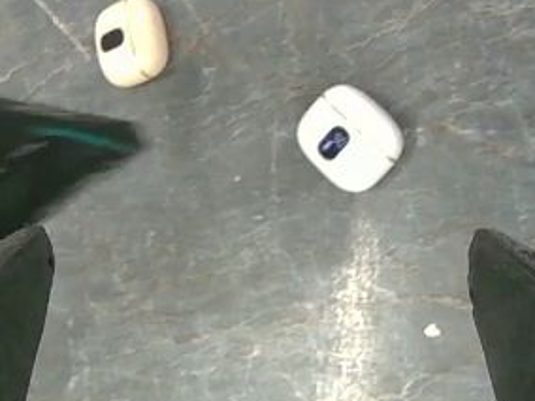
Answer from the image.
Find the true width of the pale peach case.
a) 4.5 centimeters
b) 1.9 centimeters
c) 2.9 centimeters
a) 4.5 centimeters
